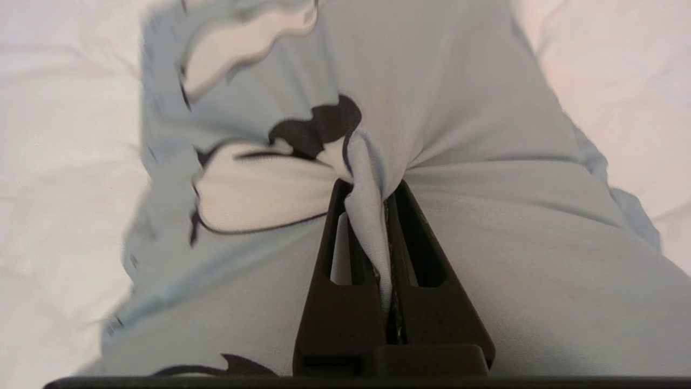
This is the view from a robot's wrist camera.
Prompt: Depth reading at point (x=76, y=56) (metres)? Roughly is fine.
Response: 0.50

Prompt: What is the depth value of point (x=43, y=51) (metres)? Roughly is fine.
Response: 0.51

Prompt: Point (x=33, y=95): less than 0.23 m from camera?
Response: No

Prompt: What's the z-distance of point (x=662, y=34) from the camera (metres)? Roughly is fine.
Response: 0.39

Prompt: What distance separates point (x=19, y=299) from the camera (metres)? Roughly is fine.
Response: 0.39

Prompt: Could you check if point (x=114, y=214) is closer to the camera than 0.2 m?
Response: No

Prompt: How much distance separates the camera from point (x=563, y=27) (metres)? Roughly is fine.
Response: 0.41

